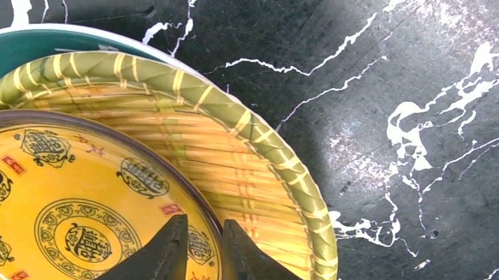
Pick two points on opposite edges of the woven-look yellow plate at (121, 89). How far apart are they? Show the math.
True size ≈ 11.5 cm
Edge pixels: (23, 65), (328, 216)
Apparent size = √((328 - 23)² + (216 - 65)²) = 340 px
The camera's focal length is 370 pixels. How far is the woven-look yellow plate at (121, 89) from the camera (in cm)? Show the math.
Distance = focal length × true size / apparent size = 370 × 11.5 / 340 = 12.5 cm
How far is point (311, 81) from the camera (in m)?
0.142
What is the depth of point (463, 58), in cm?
12.7
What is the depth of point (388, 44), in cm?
13.0
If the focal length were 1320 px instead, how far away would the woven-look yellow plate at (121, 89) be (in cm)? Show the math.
Distance = focal length × true size / apparent size = 1320 × 11.5 / 340 = 44.6 cm
